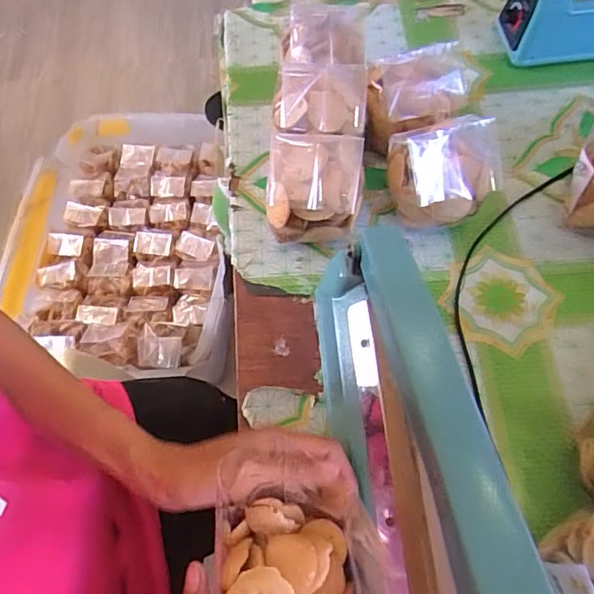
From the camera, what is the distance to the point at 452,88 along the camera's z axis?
0.487 m

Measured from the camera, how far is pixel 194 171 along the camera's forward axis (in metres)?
1.222

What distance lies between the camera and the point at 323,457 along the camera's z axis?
0.332m

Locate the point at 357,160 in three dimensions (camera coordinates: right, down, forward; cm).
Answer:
(5.1, -11.6, 44.2)

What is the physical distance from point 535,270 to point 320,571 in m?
0.332

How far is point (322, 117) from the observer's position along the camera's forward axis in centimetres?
47.6

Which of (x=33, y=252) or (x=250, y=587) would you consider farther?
(x=33, y=252)

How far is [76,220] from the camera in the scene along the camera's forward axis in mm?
1147

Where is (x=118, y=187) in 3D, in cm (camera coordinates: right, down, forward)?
(-41.1, -25.1, 119.2)

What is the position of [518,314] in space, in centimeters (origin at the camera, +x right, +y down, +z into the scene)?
(19.8, 1.6, 46.5)

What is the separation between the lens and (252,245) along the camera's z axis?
1.631ft

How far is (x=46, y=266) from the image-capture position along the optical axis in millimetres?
1071

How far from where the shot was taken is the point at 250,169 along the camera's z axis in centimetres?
53.5

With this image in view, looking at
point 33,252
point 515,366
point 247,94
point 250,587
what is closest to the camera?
point 250,587

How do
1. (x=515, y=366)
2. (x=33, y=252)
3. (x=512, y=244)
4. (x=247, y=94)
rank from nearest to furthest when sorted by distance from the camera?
(x=515, y=366) < (x=512, y=244) < (x=247, y=94) < (x=33, y=252)

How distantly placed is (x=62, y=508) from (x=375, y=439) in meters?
0.339

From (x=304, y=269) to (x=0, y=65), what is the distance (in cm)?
165.5

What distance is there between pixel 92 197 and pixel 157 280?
0.941 feet

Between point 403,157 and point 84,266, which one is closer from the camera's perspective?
point 403,157

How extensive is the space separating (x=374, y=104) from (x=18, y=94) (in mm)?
1477

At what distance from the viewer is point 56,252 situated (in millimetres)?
1098

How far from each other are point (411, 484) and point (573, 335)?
9.10 inches

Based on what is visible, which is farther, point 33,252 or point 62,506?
point 33,252
